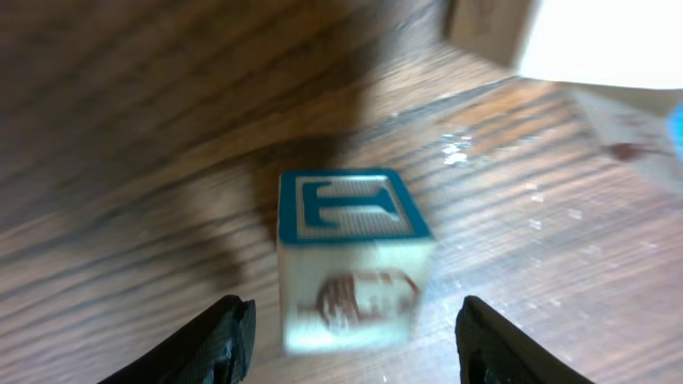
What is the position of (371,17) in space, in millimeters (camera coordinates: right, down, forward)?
(6, -36, 71)

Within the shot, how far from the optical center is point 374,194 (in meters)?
0.080

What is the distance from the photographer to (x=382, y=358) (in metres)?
0.135

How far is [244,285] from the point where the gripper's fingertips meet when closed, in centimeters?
3.1

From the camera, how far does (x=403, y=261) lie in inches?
2.63

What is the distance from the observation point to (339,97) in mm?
79

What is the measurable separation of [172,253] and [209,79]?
5.0cm

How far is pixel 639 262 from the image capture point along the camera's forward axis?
0.411 feet

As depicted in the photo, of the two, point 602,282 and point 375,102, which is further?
point 602,282

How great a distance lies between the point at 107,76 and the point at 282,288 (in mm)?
56

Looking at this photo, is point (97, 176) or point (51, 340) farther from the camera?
point (51, 340)

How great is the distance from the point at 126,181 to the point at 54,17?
35mm

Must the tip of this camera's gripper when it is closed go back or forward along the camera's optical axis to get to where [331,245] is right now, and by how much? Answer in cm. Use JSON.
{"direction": "back", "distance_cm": 3.1}

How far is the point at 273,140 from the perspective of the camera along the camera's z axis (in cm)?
8.2

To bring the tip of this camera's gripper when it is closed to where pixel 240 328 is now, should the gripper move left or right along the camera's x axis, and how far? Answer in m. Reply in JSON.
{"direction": "left", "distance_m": 0.027}

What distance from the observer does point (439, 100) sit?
82 mm

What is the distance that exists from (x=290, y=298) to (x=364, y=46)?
5.4cm

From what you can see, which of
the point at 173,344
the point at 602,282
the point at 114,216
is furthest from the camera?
the point at 602,282

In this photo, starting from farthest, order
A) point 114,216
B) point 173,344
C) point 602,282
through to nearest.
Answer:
point 602,282 → point 114,216 → point 173,344

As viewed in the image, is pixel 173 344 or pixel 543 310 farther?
pixel 543 310

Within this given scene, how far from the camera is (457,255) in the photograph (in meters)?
0.111

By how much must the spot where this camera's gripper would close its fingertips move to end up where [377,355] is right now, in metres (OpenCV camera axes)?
(0.014, 0.030, 0.039)

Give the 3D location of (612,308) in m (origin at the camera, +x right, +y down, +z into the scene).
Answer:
(0.109, 0.047, 0.138)

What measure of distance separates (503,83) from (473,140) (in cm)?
1.5

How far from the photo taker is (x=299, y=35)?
0.232 feet

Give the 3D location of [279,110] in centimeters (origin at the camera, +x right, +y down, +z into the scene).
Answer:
(-1.4, -1.9, 7.8)

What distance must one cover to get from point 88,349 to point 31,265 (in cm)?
3.7
